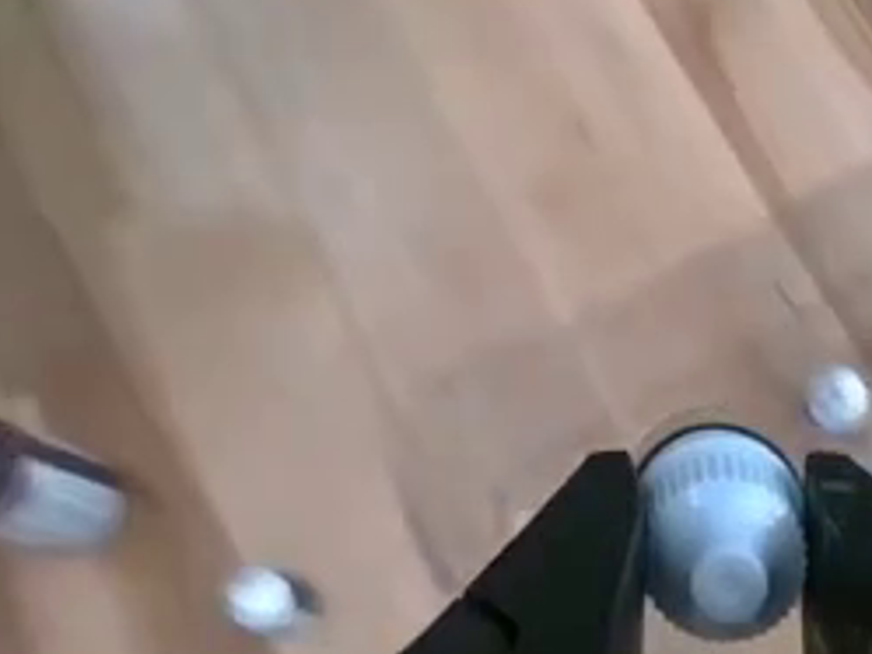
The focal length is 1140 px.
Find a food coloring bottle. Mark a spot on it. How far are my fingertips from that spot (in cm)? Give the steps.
Where the fingertips would meet: pixel (717, 497), depth ≈ 10.9 cm
Food coloring bottle: pixel (712, 529), depth ≈ 9.6 cm
Forward = object depth - fingertip depth = 9.6 - 10.9 = -1.3 cm
Right of the fingertips ≈ -0.2 cm
Down from the fingertips ≈ 0.1 cm
Distance = √(forward² + right² + down²) = √((-1.3)² + (-0.2)² + 0.1²) = 1.3 cm
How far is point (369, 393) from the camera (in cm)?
40.1
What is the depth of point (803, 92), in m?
0.435
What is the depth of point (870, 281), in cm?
41.2
